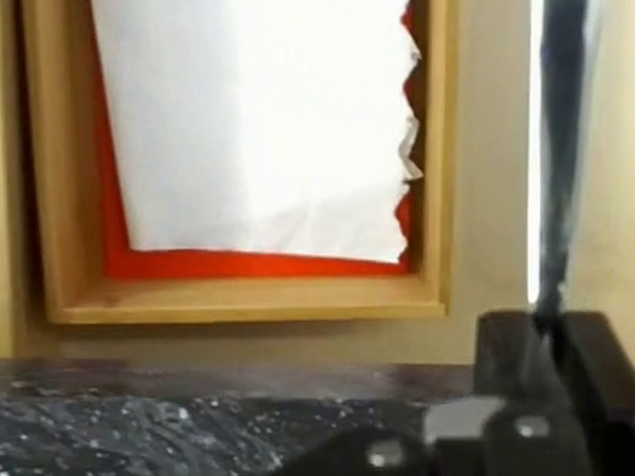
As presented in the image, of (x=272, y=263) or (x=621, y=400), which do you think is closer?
(x=621, y=400)

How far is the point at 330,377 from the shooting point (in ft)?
1.088

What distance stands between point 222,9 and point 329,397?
0.179m

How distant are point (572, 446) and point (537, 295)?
4.9 centimetres

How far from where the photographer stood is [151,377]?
1.087 ft

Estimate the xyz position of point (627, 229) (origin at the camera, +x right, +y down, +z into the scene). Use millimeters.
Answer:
(138, -4, 465)

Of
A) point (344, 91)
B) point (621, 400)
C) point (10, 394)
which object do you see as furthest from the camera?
point (344, 91)

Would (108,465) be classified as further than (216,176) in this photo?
No

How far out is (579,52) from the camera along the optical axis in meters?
0.156

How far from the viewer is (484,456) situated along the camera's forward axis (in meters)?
0.122

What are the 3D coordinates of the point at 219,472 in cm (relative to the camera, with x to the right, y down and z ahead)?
(-2.9, 7.1, 31.8)

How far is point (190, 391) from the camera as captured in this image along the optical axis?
320 millimetres

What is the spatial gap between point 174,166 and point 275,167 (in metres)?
0.041

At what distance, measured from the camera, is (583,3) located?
15.5 centimetres

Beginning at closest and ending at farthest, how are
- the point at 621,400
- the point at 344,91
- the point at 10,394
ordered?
the point at 621,400 < the point at 10,394 < the point at 344,91

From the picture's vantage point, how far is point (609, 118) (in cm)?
45.6

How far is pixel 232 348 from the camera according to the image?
420 mm

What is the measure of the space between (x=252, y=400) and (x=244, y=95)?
0.157 m

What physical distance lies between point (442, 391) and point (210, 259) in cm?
15.0

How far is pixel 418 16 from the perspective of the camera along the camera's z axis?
0.430m

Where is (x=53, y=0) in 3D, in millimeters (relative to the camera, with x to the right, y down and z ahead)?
(-98, -88, 402)

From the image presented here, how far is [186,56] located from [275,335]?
0.117 metres

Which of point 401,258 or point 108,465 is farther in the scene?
point 401,258
